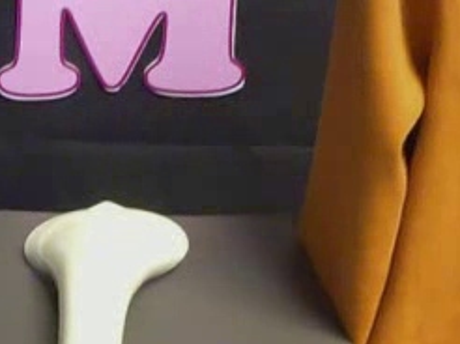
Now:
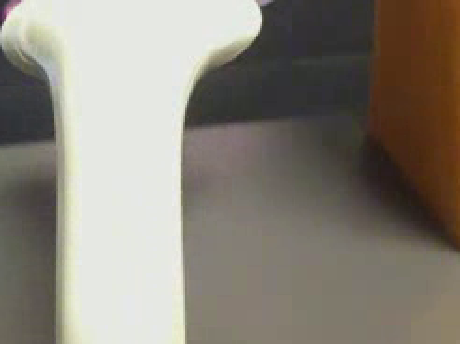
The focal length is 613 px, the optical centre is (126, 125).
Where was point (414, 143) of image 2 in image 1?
[325, 256]
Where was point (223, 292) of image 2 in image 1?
out of view
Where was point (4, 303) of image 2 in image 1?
out of view
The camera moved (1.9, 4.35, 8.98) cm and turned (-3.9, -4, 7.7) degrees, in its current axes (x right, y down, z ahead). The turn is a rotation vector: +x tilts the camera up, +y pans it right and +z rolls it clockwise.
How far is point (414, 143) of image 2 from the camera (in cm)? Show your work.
In image 1: (325, 256)
Lens distortion: too large to triangulate
Depth by eye ≈ 33.2 cm
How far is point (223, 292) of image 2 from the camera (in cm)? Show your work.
In image 1: out of view, so can't triangulate
Depth by eye ≈ 28.2 cm
